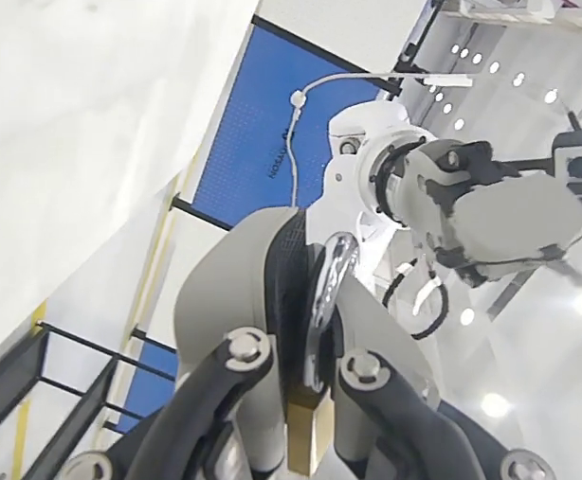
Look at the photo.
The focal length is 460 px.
Which of the two, the spot at pixel 224,22 or the spot at pixel 244,376, is further from the camera?
the spot at pixel 224,22
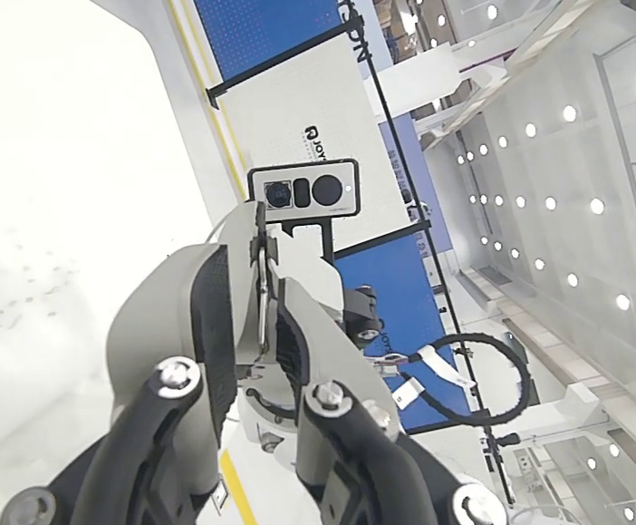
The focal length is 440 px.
Which of the two, the spot at pixel 353,113 or the spot at pixel 485,140, is further from the camera?
the spot at pixel 485,140
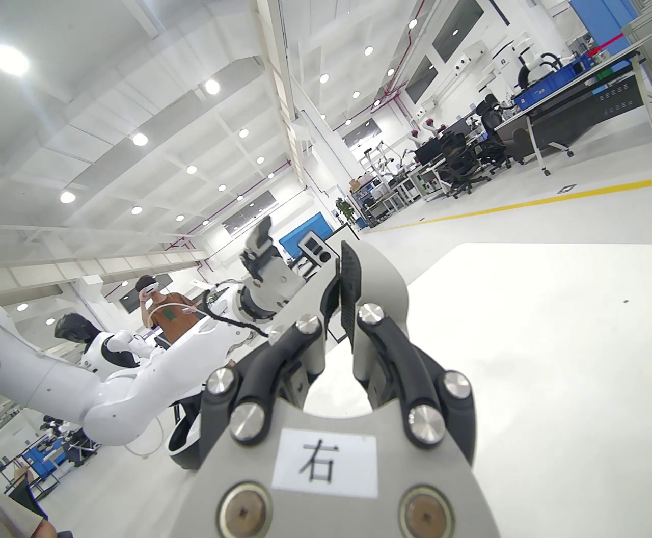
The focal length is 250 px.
Which of the two, the spot at pixel 508,374 or the spot at pixel 88,207, is further from the camera?
the spot at pixel 88,207
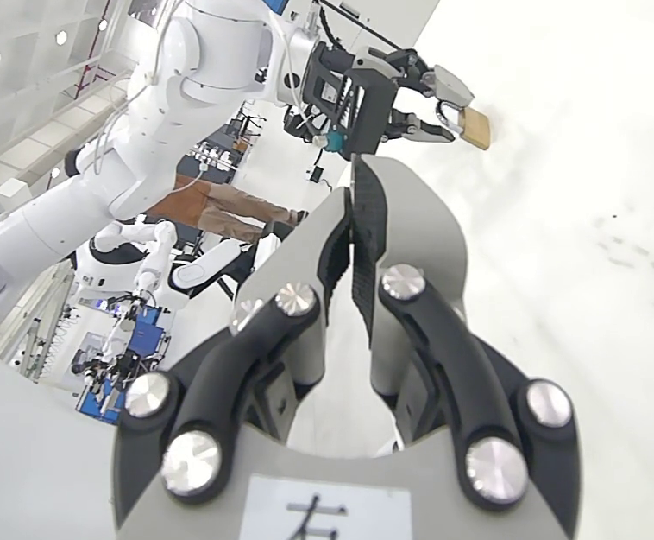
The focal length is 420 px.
Which of the two, the spot at pixel 588,479 or the spot at pixel 191,370, is further from the camera?
the spot at pixel 588,479
